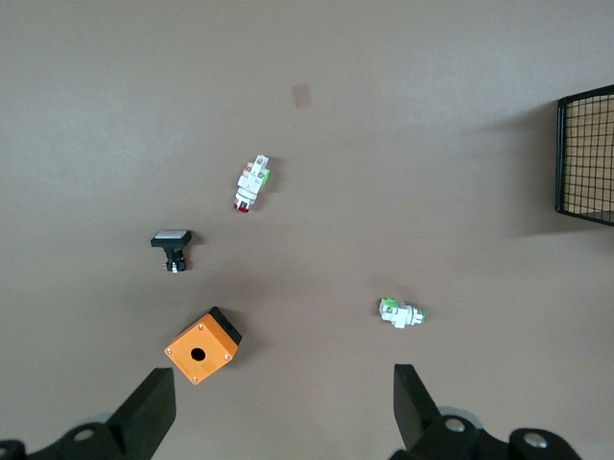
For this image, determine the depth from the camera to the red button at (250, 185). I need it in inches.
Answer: 20.1
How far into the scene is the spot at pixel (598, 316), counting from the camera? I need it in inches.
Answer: 21.9
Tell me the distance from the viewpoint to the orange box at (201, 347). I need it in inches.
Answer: 21.1
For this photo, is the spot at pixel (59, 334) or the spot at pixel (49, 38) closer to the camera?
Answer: spot at pixel (49, 38)
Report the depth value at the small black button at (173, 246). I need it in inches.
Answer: 21.1
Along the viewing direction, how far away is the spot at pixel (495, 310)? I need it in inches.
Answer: 22.2
